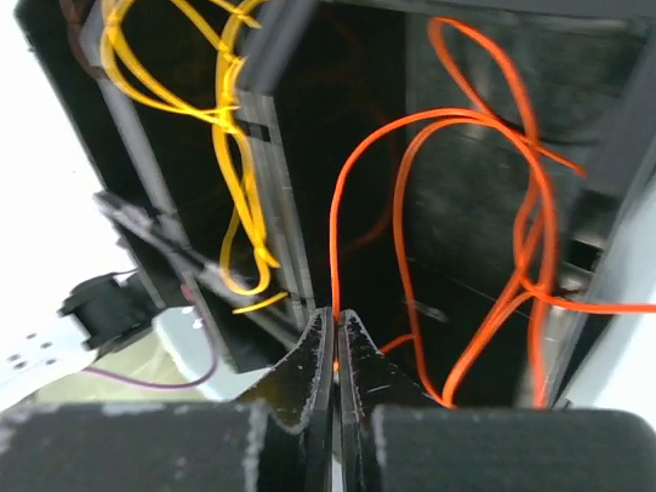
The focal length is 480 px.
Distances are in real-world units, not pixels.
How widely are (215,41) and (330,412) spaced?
0.815 feet

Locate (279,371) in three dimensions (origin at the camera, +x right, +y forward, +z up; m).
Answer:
(-0.010, 0.094, -0.025)

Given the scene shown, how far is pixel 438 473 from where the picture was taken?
3.1cm

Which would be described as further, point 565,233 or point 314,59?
point 314,59

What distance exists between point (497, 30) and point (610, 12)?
6.5 cm

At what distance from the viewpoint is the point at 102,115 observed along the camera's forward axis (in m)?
0.363

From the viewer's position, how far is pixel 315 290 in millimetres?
223

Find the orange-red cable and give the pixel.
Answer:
(335, 233)

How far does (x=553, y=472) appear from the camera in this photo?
1.19 inches

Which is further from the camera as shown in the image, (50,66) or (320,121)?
(50,66)

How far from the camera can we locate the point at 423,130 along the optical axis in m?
0.216

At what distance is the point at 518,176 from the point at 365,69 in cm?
7.7

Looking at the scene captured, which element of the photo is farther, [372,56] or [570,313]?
[372,56]

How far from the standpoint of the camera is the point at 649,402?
0.214m

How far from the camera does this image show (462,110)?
0.196 m

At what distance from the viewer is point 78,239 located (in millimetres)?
853

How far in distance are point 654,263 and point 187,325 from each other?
69.8 centimetres

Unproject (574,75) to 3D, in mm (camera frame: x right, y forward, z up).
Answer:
(84, 161, 58)
